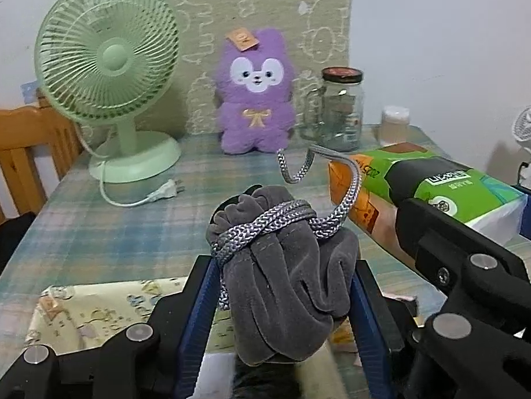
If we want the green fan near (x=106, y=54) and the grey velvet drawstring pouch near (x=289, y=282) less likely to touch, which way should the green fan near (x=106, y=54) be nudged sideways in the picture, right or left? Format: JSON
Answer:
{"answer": "left"}
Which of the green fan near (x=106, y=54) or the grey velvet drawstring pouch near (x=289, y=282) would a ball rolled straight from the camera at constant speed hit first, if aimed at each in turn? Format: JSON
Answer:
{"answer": "the grey velvet drawstring pouch"}
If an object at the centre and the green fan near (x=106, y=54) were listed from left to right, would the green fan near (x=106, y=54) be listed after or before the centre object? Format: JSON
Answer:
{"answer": "before"}
